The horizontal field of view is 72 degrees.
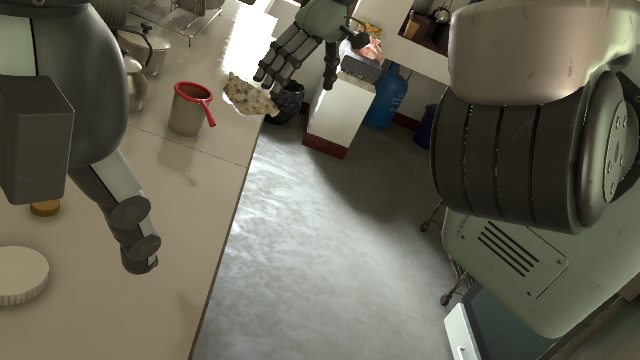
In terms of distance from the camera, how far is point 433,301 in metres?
2.281

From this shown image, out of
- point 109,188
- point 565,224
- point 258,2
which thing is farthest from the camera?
point 258,2

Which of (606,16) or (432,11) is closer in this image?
(606,16)

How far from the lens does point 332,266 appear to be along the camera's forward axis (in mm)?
2182

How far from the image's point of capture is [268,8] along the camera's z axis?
99.01 inches

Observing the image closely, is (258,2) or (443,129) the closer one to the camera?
(443,129)

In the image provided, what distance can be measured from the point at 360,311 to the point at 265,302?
0.456 meters

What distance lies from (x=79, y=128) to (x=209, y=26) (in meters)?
1.653

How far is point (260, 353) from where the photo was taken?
64.14 inches

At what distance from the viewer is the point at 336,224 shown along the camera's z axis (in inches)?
97.78

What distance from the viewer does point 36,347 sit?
0.518 meters

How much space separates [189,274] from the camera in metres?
0.693

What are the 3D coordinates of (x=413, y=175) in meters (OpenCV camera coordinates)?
(0.724, -0.035, 3.426)

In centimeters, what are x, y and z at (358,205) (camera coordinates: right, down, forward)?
(23.8, 15.8, 274.2)

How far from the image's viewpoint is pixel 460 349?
1.880 meters

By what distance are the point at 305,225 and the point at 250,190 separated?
14.10 inches

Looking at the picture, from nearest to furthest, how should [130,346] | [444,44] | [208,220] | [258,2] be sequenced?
[130,346] → [208,220] → [258,2] → [444,44]

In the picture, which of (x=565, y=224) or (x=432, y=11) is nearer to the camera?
(x=565, y=224)

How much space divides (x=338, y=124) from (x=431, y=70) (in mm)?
885

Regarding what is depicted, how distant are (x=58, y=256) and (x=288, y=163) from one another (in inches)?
86.63

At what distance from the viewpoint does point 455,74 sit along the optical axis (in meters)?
0.296

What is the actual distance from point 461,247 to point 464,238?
0.016 meters

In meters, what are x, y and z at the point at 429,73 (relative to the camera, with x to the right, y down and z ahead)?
(0.820, -0.798, 3.316)
